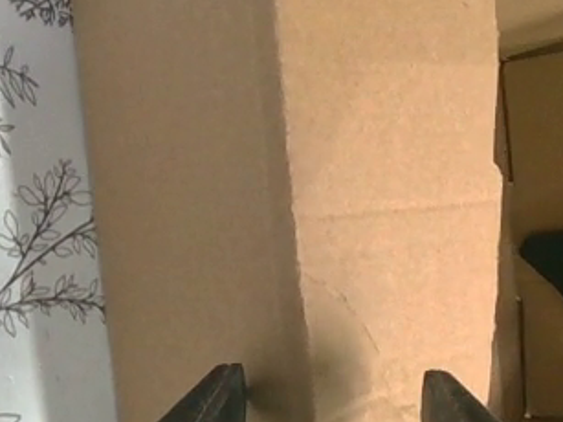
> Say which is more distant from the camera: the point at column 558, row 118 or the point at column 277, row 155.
point at column 558, row 118
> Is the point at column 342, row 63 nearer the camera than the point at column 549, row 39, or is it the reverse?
point at column 342, row 63
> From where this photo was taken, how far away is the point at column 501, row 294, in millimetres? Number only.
371
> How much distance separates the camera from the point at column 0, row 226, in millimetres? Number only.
169
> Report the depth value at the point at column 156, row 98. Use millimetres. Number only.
165
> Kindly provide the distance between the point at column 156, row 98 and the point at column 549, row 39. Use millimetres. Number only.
252
